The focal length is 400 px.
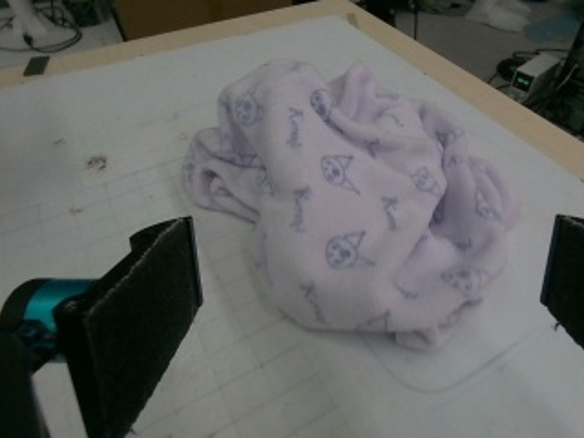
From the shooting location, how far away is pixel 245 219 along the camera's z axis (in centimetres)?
29.1

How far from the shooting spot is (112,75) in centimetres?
44.8

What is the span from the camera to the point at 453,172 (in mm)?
254

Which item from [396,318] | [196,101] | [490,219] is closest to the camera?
[396,318]

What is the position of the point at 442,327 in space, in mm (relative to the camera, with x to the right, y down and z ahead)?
(86, 62, 219)

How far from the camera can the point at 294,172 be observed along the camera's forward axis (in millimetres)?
223

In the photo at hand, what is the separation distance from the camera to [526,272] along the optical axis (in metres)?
0.24

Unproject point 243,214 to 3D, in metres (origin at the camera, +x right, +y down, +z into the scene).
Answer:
(-0.034, -0.003, 0.287)

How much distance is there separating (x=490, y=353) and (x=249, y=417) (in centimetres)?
13.3

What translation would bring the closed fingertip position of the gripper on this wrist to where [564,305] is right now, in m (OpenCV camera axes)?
(0.043, 0.013, -0.026)

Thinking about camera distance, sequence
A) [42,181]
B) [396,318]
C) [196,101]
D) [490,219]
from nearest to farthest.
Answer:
[396,318] → [490,219] → [42,181] → [196,101]

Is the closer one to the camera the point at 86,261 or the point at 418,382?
the point at 418,382

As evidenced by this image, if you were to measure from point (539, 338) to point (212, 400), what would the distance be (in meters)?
0.18

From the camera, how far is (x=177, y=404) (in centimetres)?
20.6

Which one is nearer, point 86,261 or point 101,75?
point 86,261

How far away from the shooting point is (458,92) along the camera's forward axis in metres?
0.41

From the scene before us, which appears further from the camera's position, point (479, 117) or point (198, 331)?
point (479, 117)

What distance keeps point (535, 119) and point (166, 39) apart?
0.45 m

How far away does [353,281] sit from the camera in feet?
0.65

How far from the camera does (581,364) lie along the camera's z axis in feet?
0.67

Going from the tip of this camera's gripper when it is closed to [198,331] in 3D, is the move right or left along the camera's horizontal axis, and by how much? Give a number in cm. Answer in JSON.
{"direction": "left", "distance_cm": 7.2}

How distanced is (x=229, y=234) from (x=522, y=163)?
9.69 inches

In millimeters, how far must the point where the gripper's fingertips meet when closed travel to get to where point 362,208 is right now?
115

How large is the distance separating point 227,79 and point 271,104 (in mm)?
213

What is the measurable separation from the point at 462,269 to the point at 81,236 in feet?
0.83

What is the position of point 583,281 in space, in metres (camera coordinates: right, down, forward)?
(0.062, 0.013, 0.079)

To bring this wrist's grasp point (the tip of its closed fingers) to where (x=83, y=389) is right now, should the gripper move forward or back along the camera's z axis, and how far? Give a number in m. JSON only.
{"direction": "back", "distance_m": 0.050}
